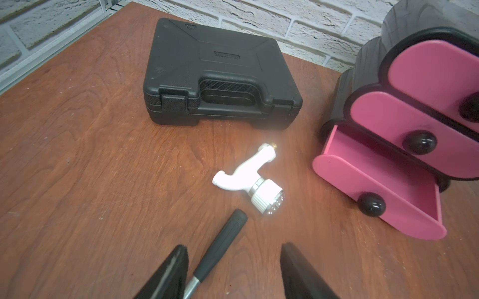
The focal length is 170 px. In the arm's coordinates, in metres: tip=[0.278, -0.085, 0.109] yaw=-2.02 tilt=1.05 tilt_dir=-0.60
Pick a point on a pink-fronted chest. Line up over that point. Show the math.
Pink-fronted chest: pixel (427, 77)
Where the gripper would land: (213, 255)
Gap right in the image ≈ 0.201 m
Gap up in the image ≈ 0.151 m
Image right, in the arm's axes = (cos(yaw), sin(yaw)) = (cos(-2.02), sin(-2.02)) = (-0.434, -0.901)
Image up, in the arm's axes = (-sin(yaw), cos(yaw)) = (0.901, -0.434)
Move = gap right * image right + gap up * image up = 0.201 * (-0.434, -0.901) + 0.151 * (0.901, -0.434) = (0.049, -0.247) m
Target = tip + move = (0.278, -0.085) + (0.049, -0.247) = (0.327, -0.332) m
Distance to move = sqrt(0.049^2 + (-0.247)^2) = 0.252 m
Lined up to begin with (within 0.02 m)? 0.252 >= 0.02, so no
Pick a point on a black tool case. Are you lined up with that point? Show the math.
Black tool case: pixel (220, 70)
Where the gripper would land: (213, 255)
Gap right in the image ≈ -0.012 m, after correcting for the viewing angle (in raw pixels, the point is right of the landing spot)
Gap up in the image ≈ 0.225 m
Image right, in the arm's axes = (cos(yaw), sin(yaw)) = (cos(-2.02), sin(-2.02)) = (-0.434, -0.901)
Image up, in the arm's axes = (-sin(yaw), cos(yaw)) = (0.901, -0.434)
Move = gap right * image right + gap up * image up = -0.012 * (-0.434, -0.901) + 0.225 * (0.901, -0.434) = (0.208, -0.087) m
Target = tip + move = (0.278, -0.085) + (0.208, -0.087) = (0.486, -0.172) m
Distance to move = sqrt(0.208^2 + (-0.087)^2) = 0.225 m
Lined up (within 0.02 m)? 0.225 >= 0.02, so no
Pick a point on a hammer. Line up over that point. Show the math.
Hammer: pixel (222, 240)
Where the gripper would land: (213, 255)
Gap right in the image ≈ 0.008 m
Gap up in the image ≈ 0.013 m
Image right, in the arm's axes = (cos(yaw), sin(yaw)) = (cos(-2.02), sin(-2.02)) = (-0.434, -0.901)
Image up, in the arm's axes = (-sin(yaw), cos(yaw)) = (0.901, -0.434)
Move = gap right * image right + gap up * image up = 0.008 * (-0.434, -0.901) + 0.013 * (0.901, -0.434) = (0.008, -0.013) m
Target = tip + move = (0.278, -0.085) + (0.008, -0.013) = (0.286, -0.098) m
Distance to move = sqrt(0.008^2 + (-0.013)^2) = 0.015 m
Lined up to begin with (within 0.02 m)? 0.015 < 0.02, so yes
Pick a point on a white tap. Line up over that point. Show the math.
White tap: pixel (249, 179)
Where the gripper would land: (213, 255)
Gap right in the image ≈ 0.038 m
Gap up in the image ≈ 0.080 m
Image right, in the arm's axes = (cos(yaw), sin(yaw)) = (cos(-2.02), sin(-2.02)) = (-0.434, -0.901)
Image up, in the arm's axes = (-sin(yaw), cos(yaw)) = (0.901, -0.434)
Move = gap right * image right + gap up * image up = 0.038 * (-0.434, -0.901) + 0.080 * (0.901, -0.434) = (0.056, -0.069) m
Target = tip + move = (0.278, -0.085) + (0.056, -0.069) = (0.334, -0.154) m
Distance to move = sqrt(0.056^2 + (-0.069)^2) = 0.089 m
Lined up to begin with (within 0.02 m)? 0.089 >= 0.02, so no
